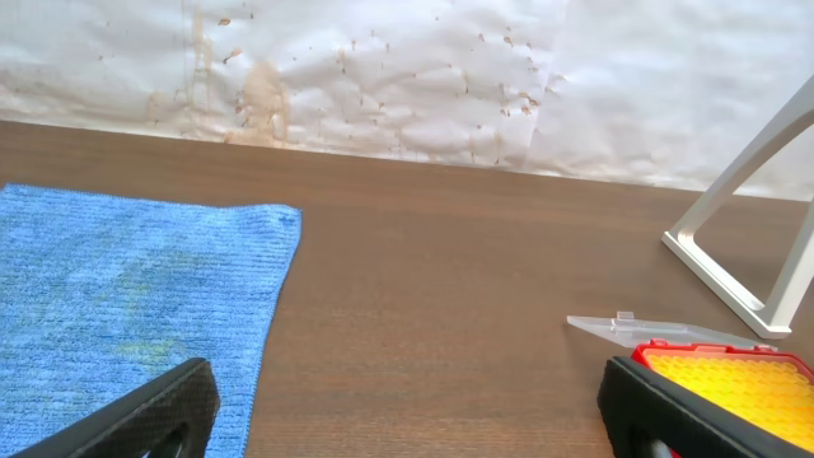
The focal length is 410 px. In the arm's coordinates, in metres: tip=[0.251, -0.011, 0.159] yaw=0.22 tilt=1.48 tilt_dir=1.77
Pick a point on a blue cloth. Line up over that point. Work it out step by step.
Blue cloth: pixel (143, 279)
Spot straight below the gripper: below the picture
Gap right in the picture ~ -0.199 m
Gap up in the picture ~ 0.188 m
Picture right, in the arm's axes = (cos(yaw), sin(yaw)) = (cos(0.22), sin(0.22)) = (0.976, 0.218)
Picture up, in the arm's axes = (-sin(yaw), cos(yaw)) = (-0.218, 0.976)
Move = gap right * picture right + gap up * picture up = -0.199 * (0.976, 0.218) + 0.188 * (-0.218, 0.976) = (-0.235, 0.140) m
New position = tip + move = (0.251, -0.011) + (-0.235, 0.140) = (0.016, 0.129) m
Length of the move = sqrt((-0.235)**2 + 0.140**2) = 0.274 m
Lined up to begin with (within 0.02 m)? 0.274 >= 0.02, so no
